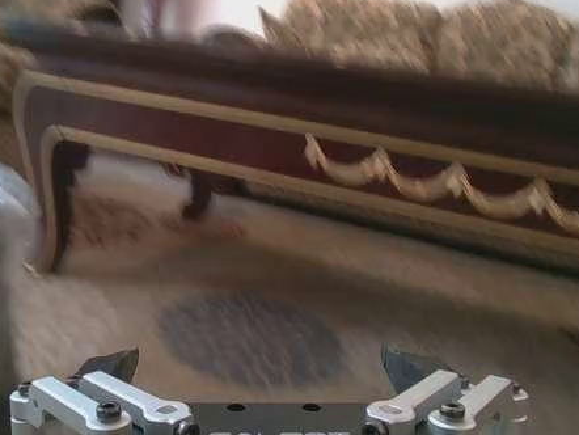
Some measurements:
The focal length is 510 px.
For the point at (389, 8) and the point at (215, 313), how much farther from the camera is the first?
141.0 centimetres

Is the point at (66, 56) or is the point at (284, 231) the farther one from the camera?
the point at (284, 231)

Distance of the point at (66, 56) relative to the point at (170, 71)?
22.3 centimetres

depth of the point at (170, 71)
86.0 centimetres

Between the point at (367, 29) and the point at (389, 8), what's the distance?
13.5 centimetres

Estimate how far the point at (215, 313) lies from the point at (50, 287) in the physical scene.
34.1 centimetres

